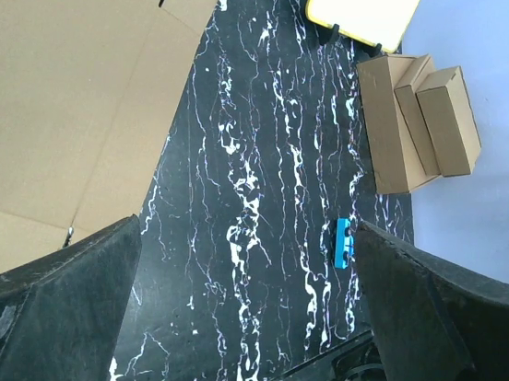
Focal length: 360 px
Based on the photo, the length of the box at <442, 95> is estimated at 198 mm.
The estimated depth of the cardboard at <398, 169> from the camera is 679 mm.
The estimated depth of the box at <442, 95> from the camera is 618 mm.
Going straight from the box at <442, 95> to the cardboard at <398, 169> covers 150 mm.
